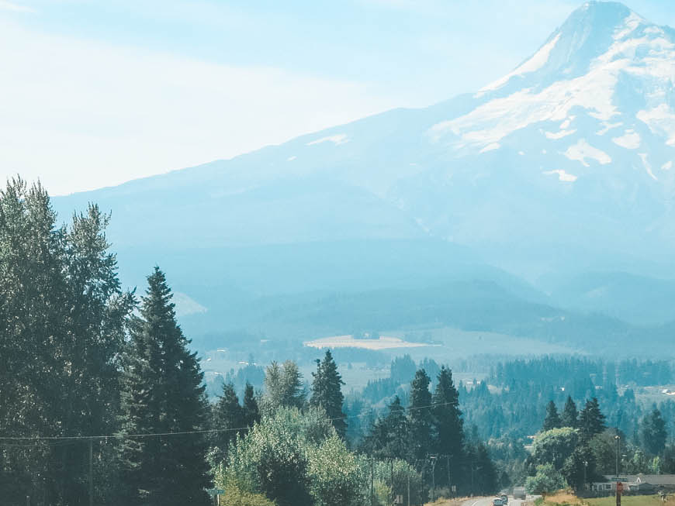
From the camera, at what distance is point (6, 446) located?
71.9 meters

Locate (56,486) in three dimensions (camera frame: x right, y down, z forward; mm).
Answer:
(-16949, 14118, 76532)

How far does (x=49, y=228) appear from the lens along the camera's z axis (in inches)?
3085

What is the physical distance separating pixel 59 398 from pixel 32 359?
9.16 feet

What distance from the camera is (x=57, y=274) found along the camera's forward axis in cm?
7743

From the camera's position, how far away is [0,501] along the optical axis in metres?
72.3

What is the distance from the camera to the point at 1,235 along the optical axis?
7681 cm

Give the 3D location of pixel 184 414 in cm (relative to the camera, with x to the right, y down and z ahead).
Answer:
(-971, 1028, 8010)

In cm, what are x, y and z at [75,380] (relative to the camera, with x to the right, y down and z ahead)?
(-1560, 760, 7545)

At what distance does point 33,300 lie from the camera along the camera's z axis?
75760 mm

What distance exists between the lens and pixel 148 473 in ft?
258

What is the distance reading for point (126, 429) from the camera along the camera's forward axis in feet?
261

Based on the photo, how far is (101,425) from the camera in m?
77.8
